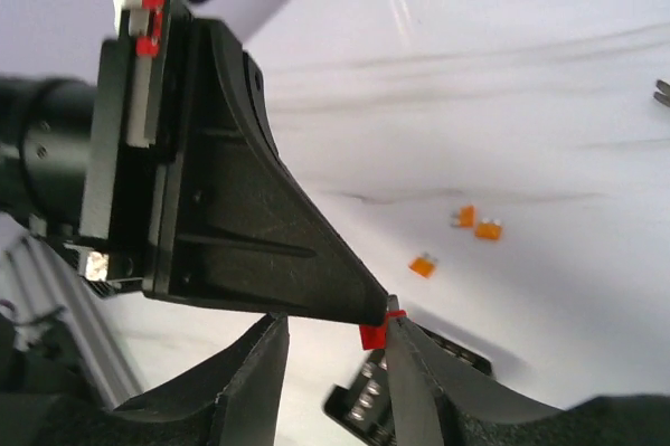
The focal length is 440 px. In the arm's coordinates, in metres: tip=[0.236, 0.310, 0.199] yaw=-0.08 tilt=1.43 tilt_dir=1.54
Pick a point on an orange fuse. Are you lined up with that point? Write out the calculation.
Orange fuse: pixel (424, 265)
Where the gripper would land if lowered vertically: (436, 431)
Gap right in the picture: about 0.005 m, ignoring height (the point only appears left of the landing spot because of the viewpoint)
Gap up in the picture: about 0.130 m
Picture right, in the arm's axes = (cos(yaw), sin(yaw)) = (cos(-0.08), sin(-0.08)) = (0.997, -0.080)
Picture up, in the arm's axes = (-sin(yaw), cos(yaw)) = (0.080, 0.997)
Move = gap right * picture right + gap up * picture up = 0.005 * (0.997, -0.080) + 0.130 * (0.080, 0.997) = (0.015, 0.129) m
New position = tip + move = (0.236, 0.310) + (0.015, 0.129) = (0.251, 0.439) m
Distance to move = sqrt(0.015^2 + 0.129^2) = 0.130 m
Lined up (within 0.02 m)? 0.130 >= 0.02, so no
